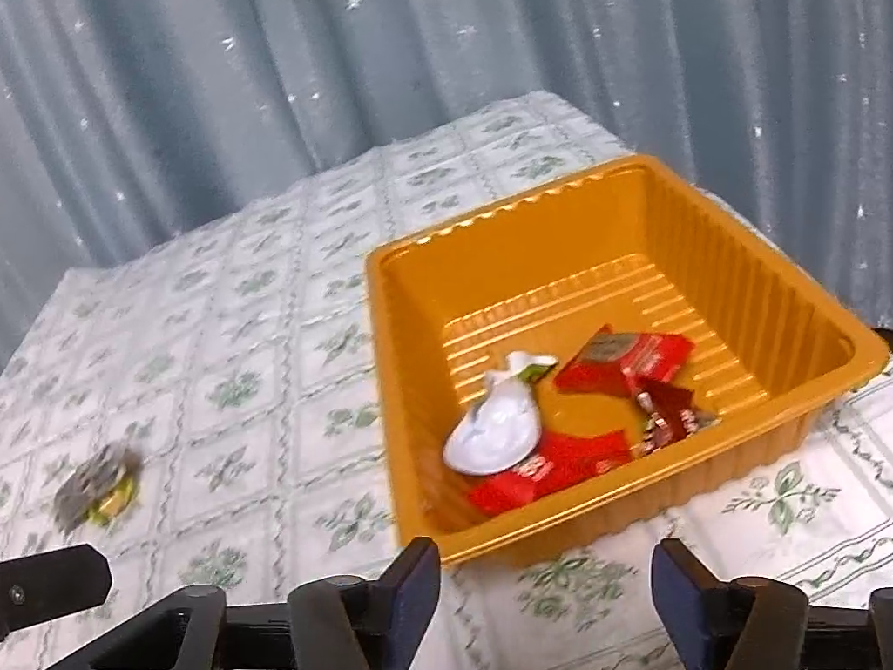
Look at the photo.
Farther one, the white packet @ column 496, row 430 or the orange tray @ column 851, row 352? the white packet
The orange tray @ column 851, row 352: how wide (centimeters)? 21.6cm
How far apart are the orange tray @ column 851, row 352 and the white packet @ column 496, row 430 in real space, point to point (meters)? 0.170m
